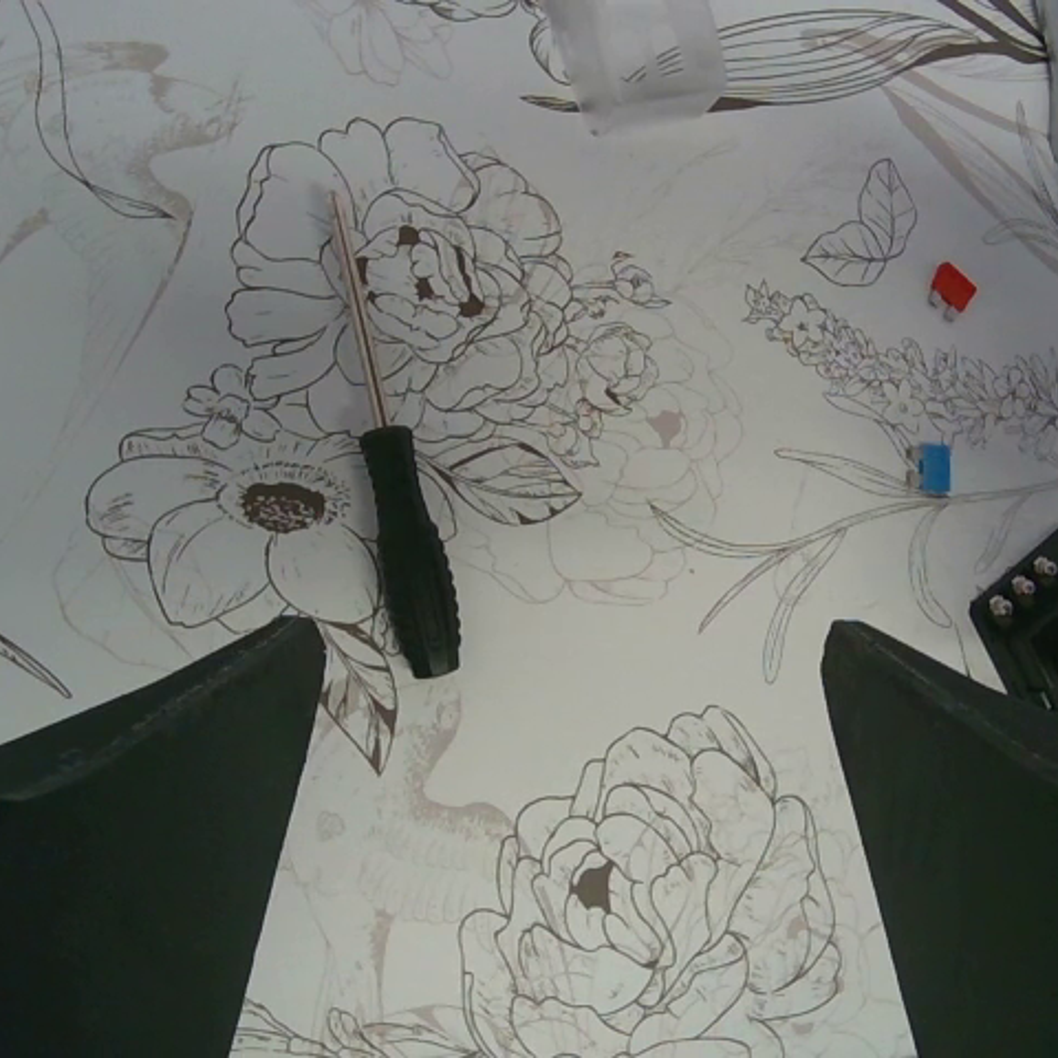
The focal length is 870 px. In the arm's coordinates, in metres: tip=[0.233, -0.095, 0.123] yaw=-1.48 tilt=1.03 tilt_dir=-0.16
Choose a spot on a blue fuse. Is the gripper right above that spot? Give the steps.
Blue fuse: pixel (929, 474)
Where the gripper would land: (419, 629)
Gap right in the image ≈ 0.204 m
Gap up in the image ≈ 0.059 m
Image right, in the arm's axes = (cos(yaw), sin(yaw)) = (cos(-1.48), sin(-1.48)) = (0.091, -0.996)
Image up, in the arm's axes = (-sin(yaw), cos(yaw)) = (0.996, 0.091)
Move = gap right × image right + gap up × image up = 0.204 × (0.091, -0.996) + 0.059 × (0.996, 0.091) = (0.077, -0.198) m
Target = tip + move = (0.233, -0.095) + (0.077, -0.198) = (0.310, -0.293) m
Length of the move = √(0.077² + (-0.198)²) = 0.212 m
Lined up (within 0.02 m)? 0.212 ≥ 0.02, so no
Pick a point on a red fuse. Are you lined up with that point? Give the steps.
Red fuse: pixel (955, 292)
Where the gripper would land: (419, 629)
Gap right in the image ≈ 0.221 m
Gap up in the image ≈ 0.135 m
Image right, in the arm's axes = (cos(yaw), sin(yaw)) = (cos(-1.48), sin(-1.48)) = (0.091, -0.996)
Image up, in the arm's axes = (-sin(yaw), cos(yaw)) = (0.996, 0.091)
Move = gap right × image right + gap up × image up = 0.221 × (0.091, -0.996) + 0.135 × (0.996, 0.091) = (0.155, -0.208) m
Target = tip + move = (0.233, -0.095) + (0.155, -0.208) = (0.388, -0.303) m
Length of the move = √(0.155² + (-0.208)²) = 0.259 m
Lined up (within 0.02 m)? 0.259 ≥ 0.02, so no
